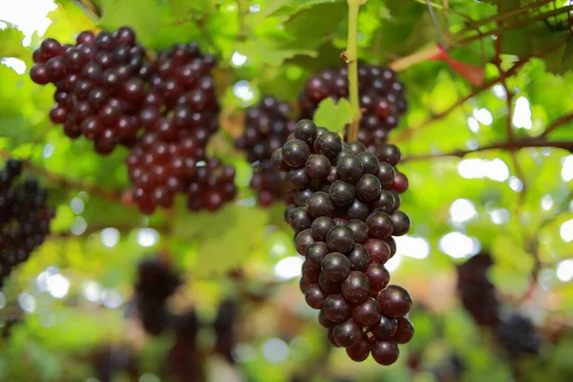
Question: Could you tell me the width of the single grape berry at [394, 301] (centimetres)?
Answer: Roughly 1.7 centimetres.

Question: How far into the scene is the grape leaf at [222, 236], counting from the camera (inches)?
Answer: Maybe 28.0 inches.

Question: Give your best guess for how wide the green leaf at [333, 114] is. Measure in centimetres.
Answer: The green leaf at [333, 114]: about 2.0 centimetres.

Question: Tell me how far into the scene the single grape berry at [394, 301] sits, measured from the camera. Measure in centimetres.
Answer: Its depth is about 36.8 centimetres.

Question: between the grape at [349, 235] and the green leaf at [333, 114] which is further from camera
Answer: The green leaf sits farther back.

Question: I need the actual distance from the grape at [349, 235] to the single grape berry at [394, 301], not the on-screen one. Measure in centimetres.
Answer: Approximately 4.0 centimetres.

